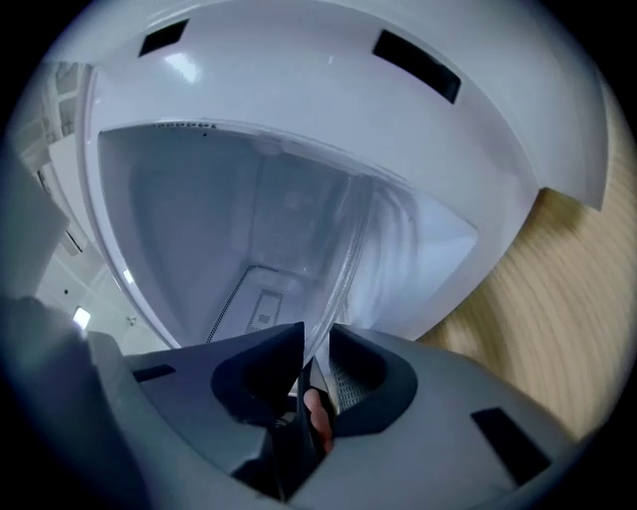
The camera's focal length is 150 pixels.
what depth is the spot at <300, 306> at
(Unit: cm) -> Its depth is about 32.5 cm.
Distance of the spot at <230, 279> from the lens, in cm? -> Looks like 27.5 cm.
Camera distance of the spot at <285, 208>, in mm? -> Estimated at 289 mm.
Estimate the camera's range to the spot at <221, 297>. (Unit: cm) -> I'd estimate 24.6 cm.
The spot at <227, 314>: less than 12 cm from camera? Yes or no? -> No.
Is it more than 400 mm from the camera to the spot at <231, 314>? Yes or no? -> No.
